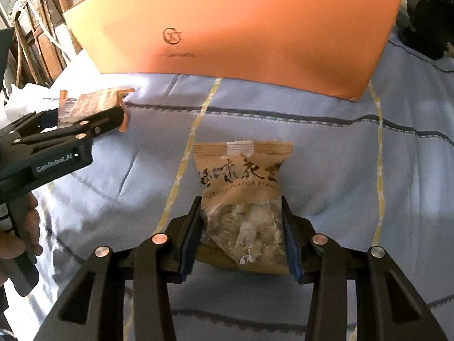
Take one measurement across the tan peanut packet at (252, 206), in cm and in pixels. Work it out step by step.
True span ≈ 4.1 cm
Endpoints: (201, 205), (281, 207)
Apparent span = √((281 - 201)² + (207 - 205)²) = 80 px
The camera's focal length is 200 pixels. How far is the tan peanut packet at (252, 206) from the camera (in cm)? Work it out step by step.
Depth = focal length · true span / apparent span = 200 · 4.1 / 80 = 10.2 cm
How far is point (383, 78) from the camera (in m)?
0.176
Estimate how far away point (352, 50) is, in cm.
12.6
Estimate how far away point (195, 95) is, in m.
0.182
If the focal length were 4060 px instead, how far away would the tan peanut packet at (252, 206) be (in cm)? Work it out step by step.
Depth = focal length · true span / apparent span = 4060 · 4.1 / 80 = 208.1 cm
